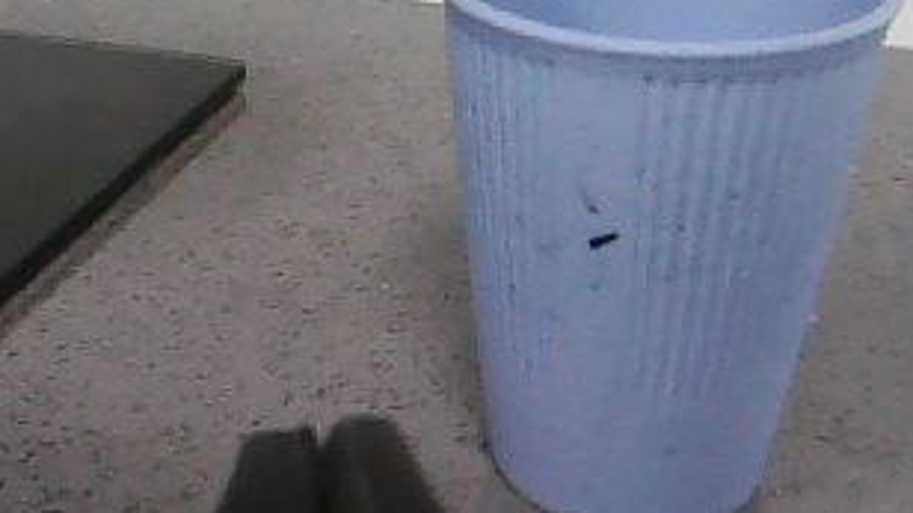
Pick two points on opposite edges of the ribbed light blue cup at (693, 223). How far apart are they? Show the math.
Actual span ≈ 6.5 cm
Edges: (466, 223), (834, 223)
Span in the image = 834 − 466 = 368 px
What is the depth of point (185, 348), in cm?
35.5
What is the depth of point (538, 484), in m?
0.288
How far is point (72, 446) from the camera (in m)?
0.319
